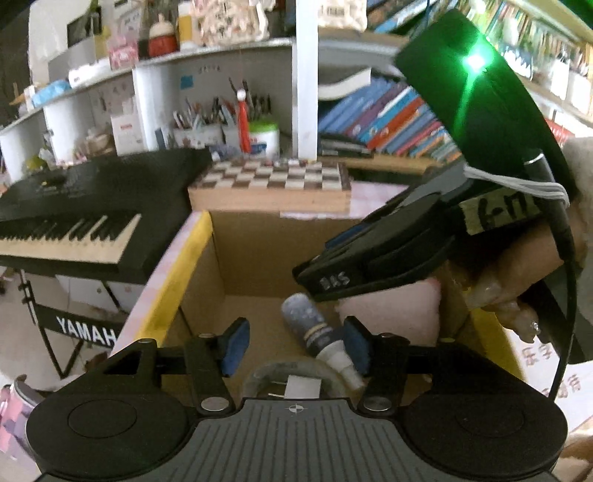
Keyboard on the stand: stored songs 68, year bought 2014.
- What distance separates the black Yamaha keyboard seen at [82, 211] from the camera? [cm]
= 44.6
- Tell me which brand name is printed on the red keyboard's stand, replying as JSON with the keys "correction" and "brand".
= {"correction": "The keyboard is black, not red.", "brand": "YAMAHA"}
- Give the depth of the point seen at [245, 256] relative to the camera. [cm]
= 28.0
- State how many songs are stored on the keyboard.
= The keyboard has 68 stored songs.
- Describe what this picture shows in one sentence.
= A black gripper faces an open cardboard box holding a few items, while a hand holds another black device with a green light, in a room with a keyboard, a checkered board and cluttered shelves.
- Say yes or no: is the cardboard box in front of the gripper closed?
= No, it's open.
